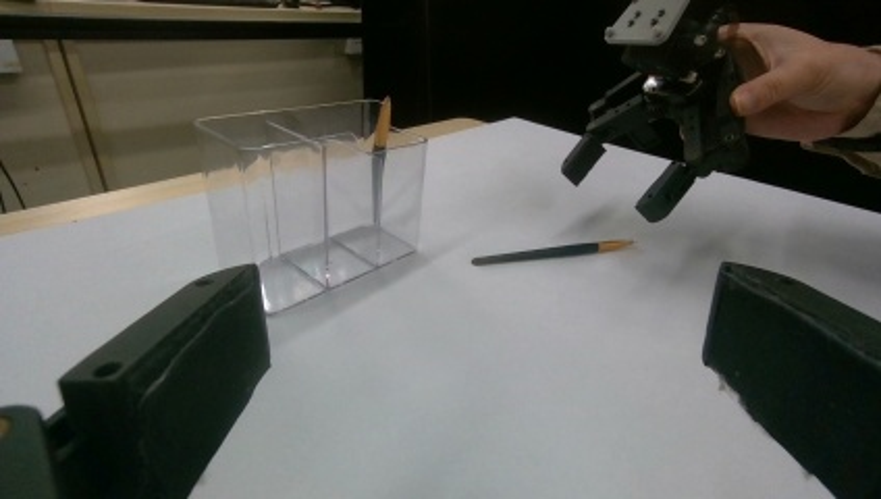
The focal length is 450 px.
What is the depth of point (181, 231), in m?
0.335
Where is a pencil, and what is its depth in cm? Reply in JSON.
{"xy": [584, 248], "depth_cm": 36.0}
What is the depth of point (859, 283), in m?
0.359
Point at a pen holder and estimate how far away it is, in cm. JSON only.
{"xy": [316, 196], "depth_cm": 24.5}
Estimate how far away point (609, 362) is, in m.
0.255
